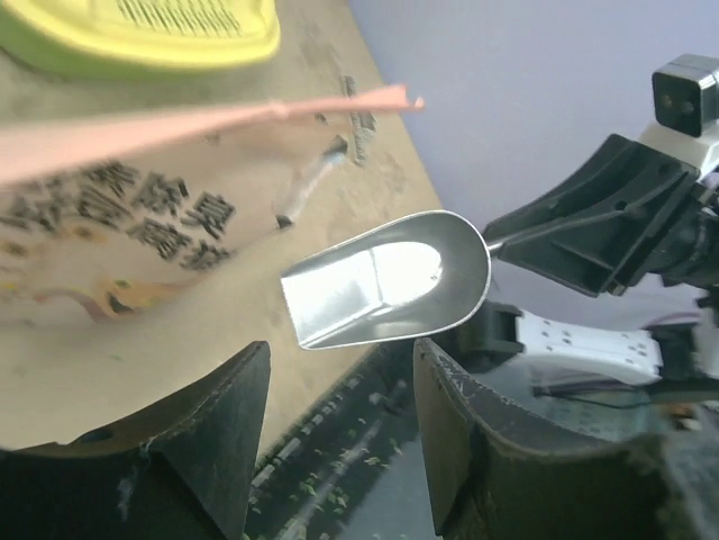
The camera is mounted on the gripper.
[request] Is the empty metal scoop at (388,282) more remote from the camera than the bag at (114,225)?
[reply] yep
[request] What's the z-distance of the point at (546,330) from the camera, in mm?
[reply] Along the camera's viewing axis, the point at (546,330) is 547 millimeters out.
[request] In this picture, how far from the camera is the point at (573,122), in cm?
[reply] The distance between the lens and the point at (573,122) is 67.7 centimeters.
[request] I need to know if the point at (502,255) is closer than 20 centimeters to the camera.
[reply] nope
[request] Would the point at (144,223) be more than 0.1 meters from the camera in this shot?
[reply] yep
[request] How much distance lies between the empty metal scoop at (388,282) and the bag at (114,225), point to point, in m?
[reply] The 3D distance between the empty metal scoop at (388,282) and the bag at (114,225) comes to 0.163 meters.
